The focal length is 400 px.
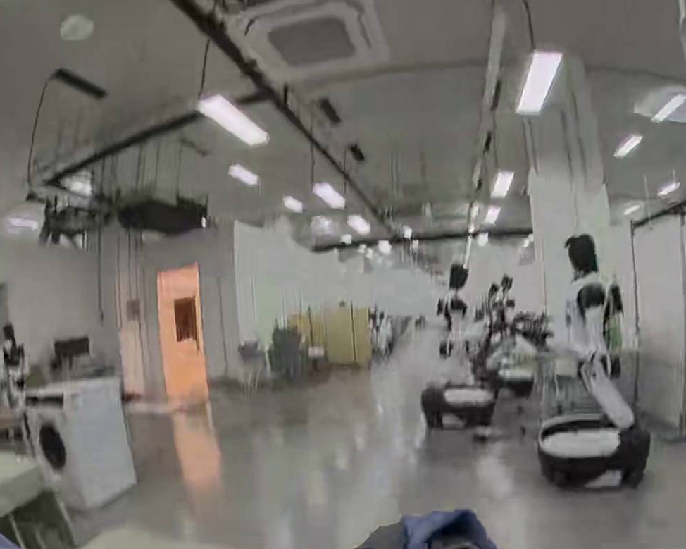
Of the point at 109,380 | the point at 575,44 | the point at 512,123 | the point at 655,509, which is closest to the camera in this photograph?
the point at 655,509

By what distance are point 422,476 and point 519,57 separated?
6.17m

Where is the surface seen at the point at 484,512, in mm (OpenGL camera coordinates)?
(771, -1323, -1853)

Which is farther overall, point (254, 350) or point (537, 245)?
point (254, 350)

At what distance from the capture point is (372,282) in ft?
26.99

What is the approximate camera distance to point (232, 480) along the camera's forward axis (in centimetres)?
280.1

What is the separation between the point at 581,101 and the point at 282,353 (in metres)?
6.52

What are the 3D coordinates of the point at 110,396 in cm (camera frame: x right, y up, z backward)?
(-178.3, -79.9, -263.4)

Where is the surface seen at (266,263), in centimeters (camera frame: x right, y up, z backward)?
(-156.7, 24.6, -821.7)

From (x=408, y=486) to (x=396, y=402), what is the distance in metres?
2.52

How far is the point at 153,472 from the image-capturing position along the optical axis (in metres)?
3.04

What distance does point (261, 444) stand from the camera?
12.209ft

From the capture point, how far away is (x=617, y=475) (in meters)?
1.72

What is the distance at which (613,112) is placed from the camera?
6.16 m

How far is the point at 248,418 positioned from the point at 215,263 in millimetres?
3469

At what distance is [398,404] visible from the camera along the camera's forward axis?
478.7 centimetres

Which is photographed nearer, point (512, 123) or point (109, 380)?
point (109, 380)

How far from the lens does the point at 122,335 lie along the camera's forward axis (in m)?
7.14

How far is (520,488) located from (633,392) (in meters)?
2.20

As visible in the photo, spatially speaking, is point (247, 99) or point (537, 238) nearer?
point (247, 99)

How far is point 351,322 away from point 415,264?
5.723 ft

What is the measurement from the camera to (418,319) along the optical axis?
7.85m

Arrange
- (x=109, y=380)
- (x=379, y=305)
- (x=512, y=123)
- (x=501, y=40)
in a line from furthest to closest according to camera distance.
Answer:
(x=379, y=305) → (x=512, y=123) → (x=501, y=40) → (x=109, y=380)
